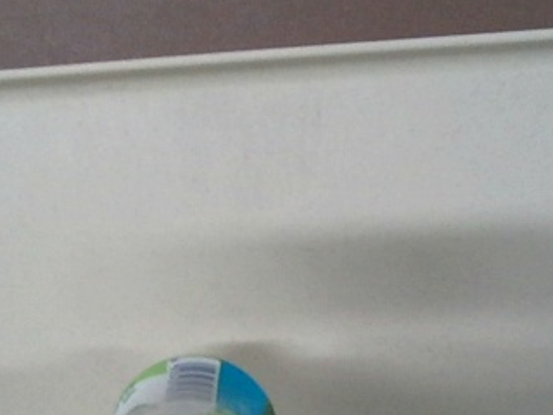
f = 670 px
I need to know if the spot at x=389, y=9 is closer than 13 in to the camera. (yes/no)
yes
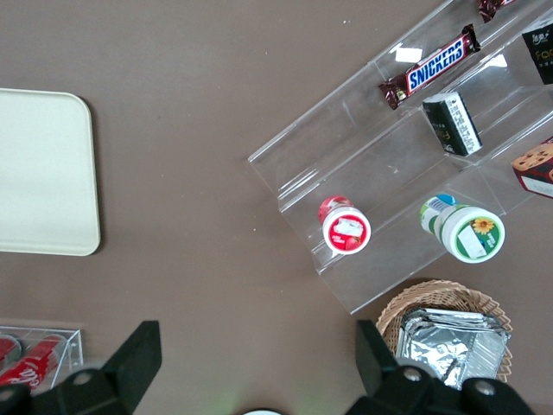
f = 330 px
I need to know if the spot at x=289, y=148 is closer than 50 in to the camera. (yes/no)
yes
